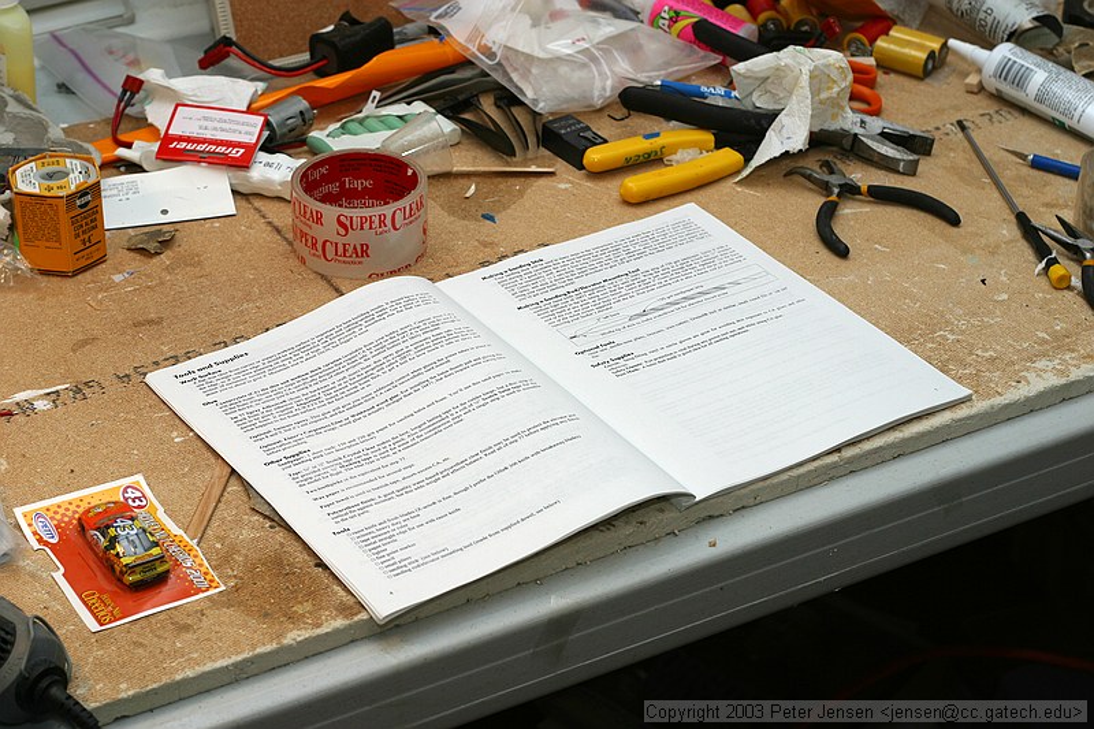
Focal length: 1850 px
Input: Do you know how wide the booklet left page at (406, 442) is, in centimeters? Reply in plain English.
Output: For the booklet left page at (406, 442), the width is 19.4 centimeters.
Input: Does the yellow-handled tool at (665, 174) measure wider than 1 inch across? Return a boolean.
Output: true
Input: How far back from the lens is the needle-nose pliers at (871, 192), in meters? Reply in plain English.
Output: The z-distance from the camera to the needle-nose pliers at (871, 192) is 1.381 meters.
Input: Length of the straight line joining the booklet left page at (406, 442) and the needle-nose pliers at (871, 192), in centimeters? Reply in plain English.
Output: The distance of the booklet left page at (406, 442) from the needle-nose pliers at (871, 192) is about 45.8 centimeters.
